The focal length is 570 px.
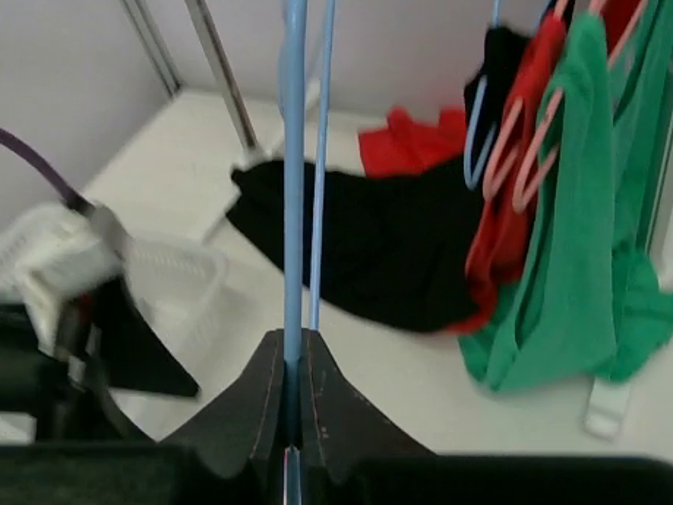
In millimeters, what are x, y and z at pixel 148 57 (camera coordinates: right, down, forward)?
(-351, -362, 1052)

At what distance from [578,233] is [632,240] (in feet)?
0.75

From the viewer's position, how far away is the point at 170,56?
1.05 meters

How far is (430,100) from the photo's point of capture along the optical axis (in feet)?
2.79

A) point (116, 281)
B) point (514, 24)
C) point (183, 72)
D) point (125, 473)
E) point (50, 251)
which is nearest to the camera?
point (125, 473)

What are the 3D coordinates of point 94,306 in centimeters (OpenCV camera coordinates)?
(-14.3, 3.2, 32.5)

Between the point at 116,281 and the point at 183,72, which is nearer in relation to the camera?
the point at 116,281

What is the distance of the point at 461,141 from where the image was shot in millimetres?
773

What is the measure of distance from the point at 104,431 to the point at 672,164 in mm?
470

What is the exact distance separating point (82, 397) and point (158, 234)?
386 millimetres

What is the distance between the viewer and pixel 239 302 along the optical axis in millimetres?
702

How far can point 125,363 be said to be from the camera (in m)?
0.39

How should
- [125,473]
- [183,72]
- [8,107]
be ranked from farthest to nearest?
[183,72] → [8,107] → [125,473]

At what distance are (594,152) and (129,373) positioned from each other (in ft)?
1.10

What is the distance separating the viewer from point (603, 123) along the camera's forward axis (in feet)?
1.06

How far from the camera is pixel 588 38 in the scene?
11.83 inches

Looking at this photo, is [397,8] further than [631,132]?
Yes

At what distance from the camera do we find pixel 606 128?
328 millimetres

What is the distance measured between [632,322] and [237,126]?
0.53m

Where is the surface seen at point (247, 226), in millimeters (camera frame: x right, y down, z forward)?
(-120, -35, 768)

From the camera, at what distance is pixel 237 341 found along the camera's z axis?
0.66m

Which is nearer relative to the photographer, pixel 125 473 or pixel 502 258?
pixel 125 473

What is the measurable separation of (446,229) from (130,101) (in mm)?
716
